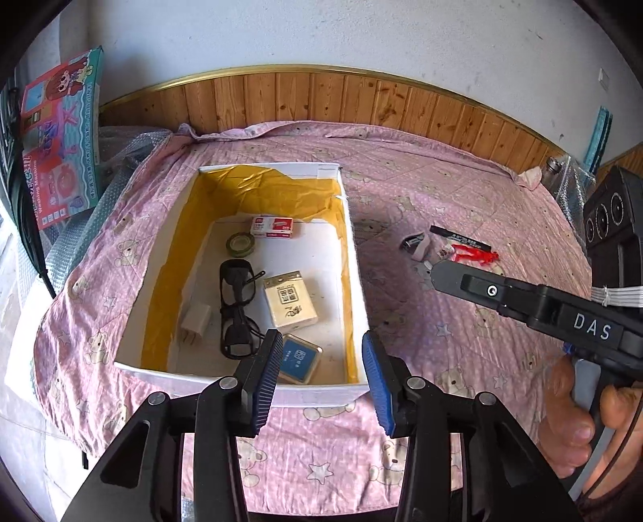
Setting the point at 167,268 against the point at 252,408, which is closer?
the point at 252,408

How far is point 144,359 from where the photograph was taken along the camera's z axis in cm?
19.5

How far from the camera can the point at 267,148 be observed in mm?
575

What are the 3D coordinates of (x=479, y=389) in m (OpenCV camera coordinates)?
(0.222, 0.165, 0.264)

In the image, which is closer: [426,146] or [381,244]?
[381,244]

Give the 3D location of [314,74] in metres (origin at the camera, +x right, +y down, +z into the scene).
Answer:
(-0.017, -0.523, 0.501)

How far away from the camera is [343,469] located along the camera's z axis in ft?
0.68

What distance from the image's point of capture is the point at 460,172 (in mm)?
628

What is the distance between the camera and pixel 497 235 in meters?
0.47

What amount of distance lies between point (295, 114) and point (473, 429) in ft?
2.45

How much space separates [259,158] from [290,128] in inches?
6.47

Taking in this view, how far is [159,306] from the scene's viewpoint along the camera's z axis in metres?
0.24

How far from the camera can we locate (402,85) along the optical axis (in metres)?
0.51

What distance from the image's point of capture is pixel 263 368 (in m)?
0.09

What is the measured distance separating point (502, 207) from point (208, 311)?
746 millimetres

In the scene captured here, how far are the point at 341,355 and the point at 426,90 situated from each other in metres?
0.71

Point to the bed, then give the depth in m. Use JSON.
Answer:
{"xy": [443, 169], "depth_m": 0.620}

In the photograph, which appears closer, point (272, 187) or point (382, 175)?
point (272, 187)

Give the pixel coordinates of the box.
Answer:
[349,249]
